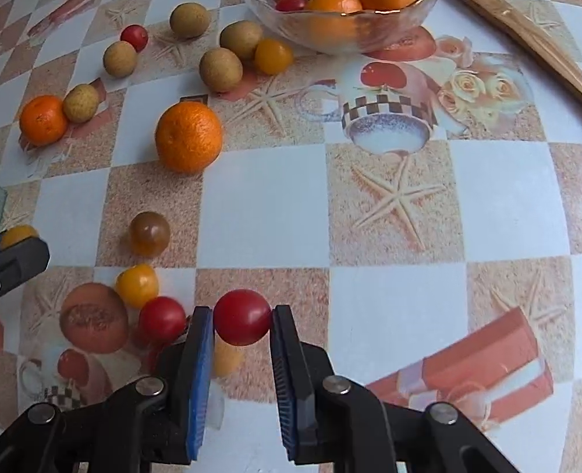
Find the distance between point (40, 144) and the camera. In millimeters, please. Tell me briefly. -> Around 201 millimeters.
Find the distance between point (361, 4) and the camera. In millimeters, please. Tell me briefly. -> Around 169 millimeters.
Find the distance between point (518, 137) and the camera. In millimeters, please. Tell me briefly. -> Around 163 millimeters.
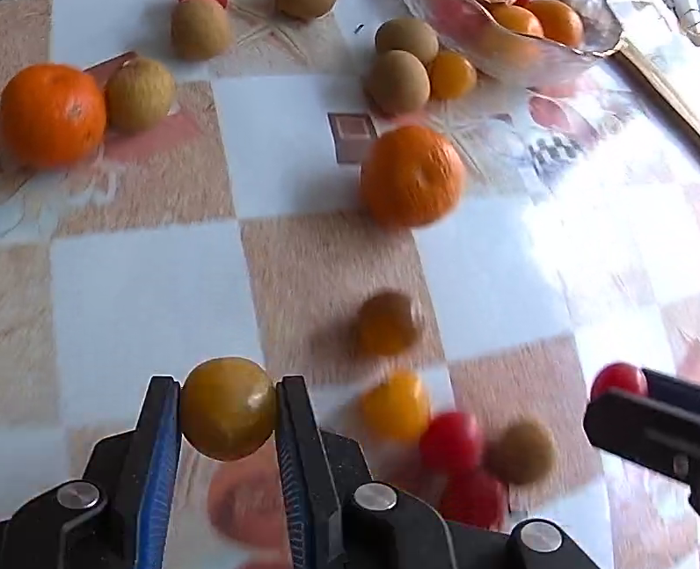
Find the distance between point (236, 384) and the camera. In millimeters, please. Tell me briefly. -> Around 113 millimeters.
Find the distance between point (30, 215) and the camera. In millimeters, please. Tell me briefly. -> Around 161 millimeters.
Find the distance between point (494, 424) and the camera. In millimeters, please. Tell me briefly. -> Around 192 millimeters.
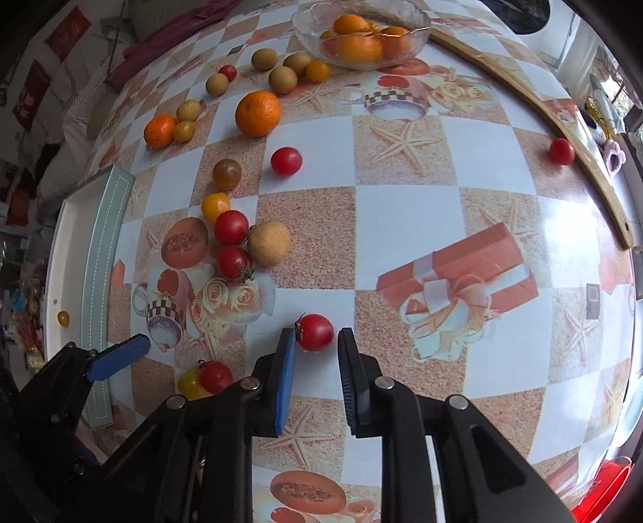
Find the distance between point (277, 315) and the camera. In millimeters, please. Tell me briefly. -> Around 143 millimeters.
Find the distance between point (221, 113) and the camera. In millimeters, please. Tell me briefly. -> Around 190 millimeters.
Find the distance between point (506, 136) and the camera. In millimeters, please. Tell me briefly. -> Around 121 millimeters.
